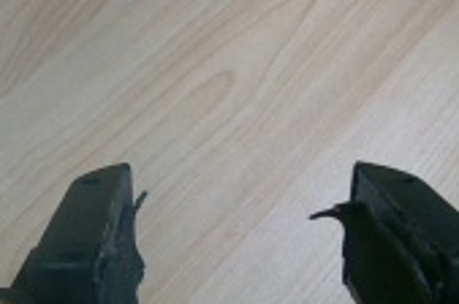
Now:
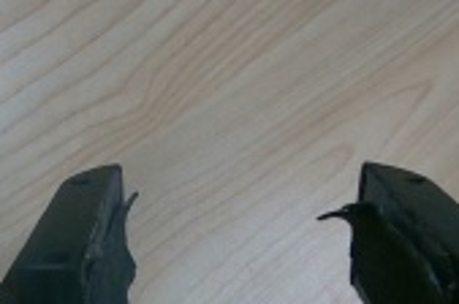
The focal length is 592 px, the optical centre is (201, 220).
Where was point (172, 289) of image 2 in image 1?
hidden
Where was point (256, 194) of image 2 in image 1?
[130, 137]
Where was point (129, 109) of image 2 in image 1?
out of view
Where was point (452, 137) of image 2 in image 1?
[348, 44]
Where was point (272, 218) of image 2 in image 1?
[151, 160]
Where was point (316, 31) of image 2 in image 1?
out of view
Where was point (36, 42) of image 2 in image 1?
out of view
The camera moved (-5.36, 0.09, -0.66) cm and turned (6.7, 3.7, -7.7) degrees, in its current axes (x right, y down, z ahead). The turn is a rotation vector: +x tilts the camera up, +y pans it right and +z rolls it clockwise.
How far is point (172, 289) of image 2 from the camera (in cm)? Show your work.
Same point in image 1: hidden, so can't triangulate
Depth: about 19.2 cm
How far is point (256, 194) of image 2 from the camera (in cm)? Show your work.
Same point in image 1: (130, 137)
Lens distortion: small
Corrected for the turn = (130, 137) rotated by (-6.7, -3.7, 7.7) degrees = (99, 195)
Parallax in x = 99 - 256 = -157 px
Pixels from centre = 99 - 201 = -102 px
Depth = (focal length * move right - pixels from centre * move ahead) / parallax = (592 * (-5.36) - (-102) * (-0.66)) / (-157) = (-3173.12 - 67.32) / (-157) = -3240.44 / (-157) = 20.6 cm
